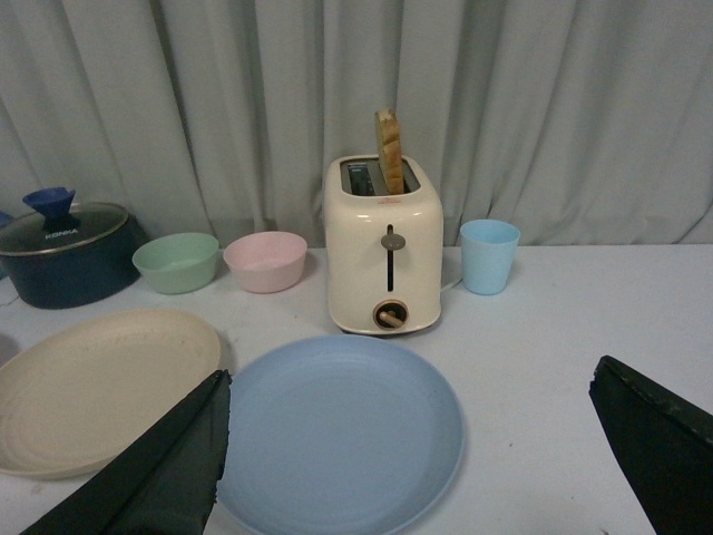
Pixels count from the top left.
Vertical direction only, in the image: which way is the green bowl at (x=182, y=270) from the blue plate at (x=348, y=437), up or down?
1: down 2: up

2

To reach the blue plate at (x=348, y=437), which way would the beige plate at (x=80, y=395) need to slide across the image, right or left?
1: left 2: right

2

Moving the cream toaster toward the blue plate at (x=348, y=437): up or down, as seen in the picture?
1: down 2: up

1

